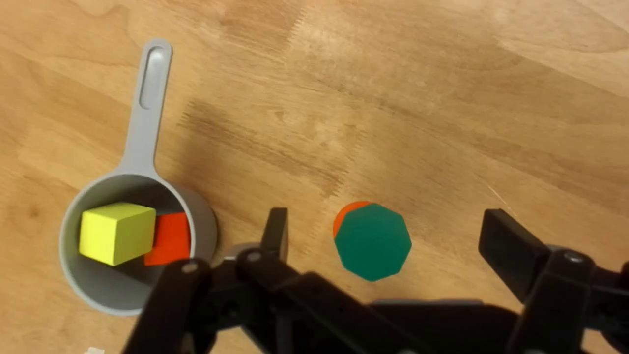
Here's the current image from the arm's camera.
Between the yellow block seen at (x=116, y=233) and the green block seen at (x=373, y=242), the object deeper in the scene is the yellow block.
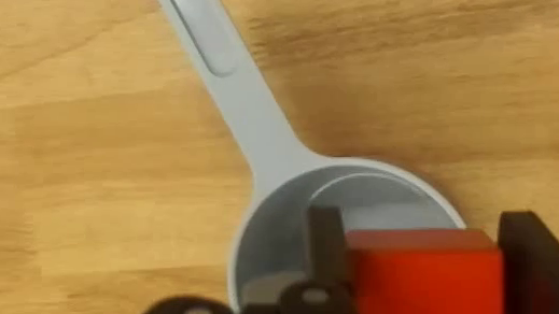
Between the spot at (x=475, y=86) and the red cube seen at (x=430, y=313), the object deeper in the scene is the spot at (x=475, y=86).
